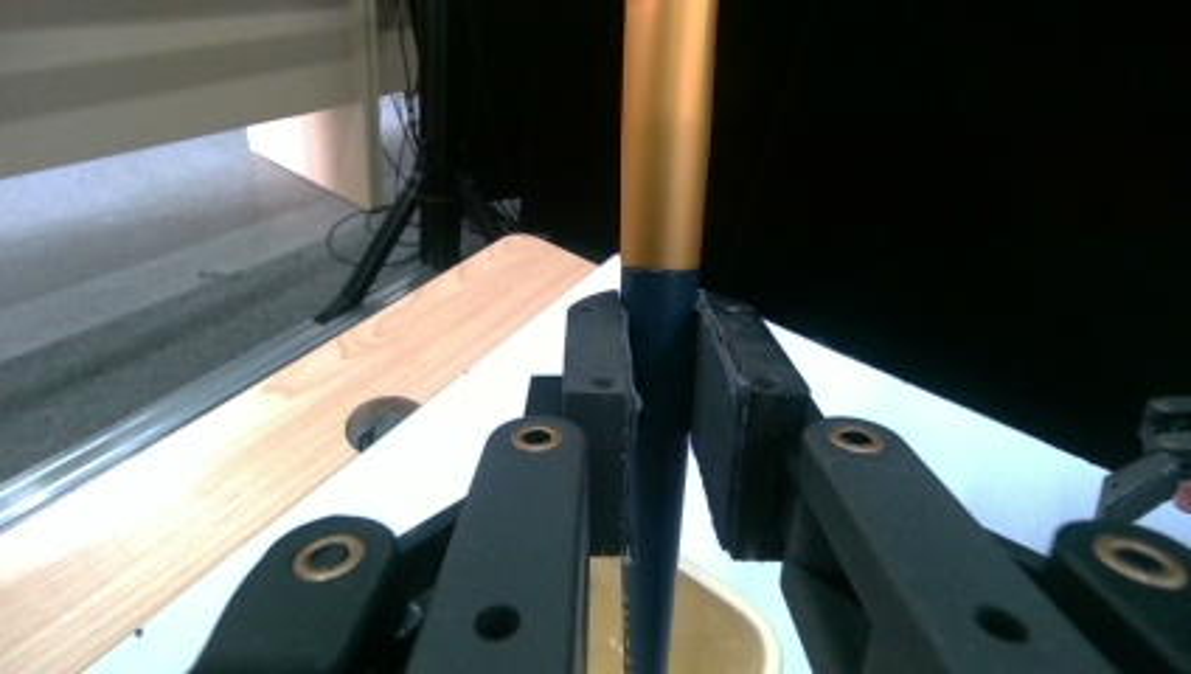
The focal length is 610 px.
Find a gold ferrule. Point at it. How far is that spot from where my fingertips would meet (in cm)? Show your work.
Where the fingertips would meet: pixel (650, 371), depth ~ 11.2 cm
Gold ferrule: pixel (672, 234), depth ~ 9.6 cm
Forward = object depth - fingertip depth = 9.6 - 11.2 = -1.6 cm
Right of the fingertips ~ 0.2 cm
Down from the fingertips ~ -2.3 cm
Straight-line distance = sqrt(forward**2 + right**2 + down**2) = sqrt((-1.6)**2 + 0.2**2 + (-2.3)**2) = 2.8 cm
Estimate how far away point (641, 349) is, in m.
0.10
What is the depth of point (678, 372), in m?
0.10
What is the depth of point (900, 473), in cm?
6.7
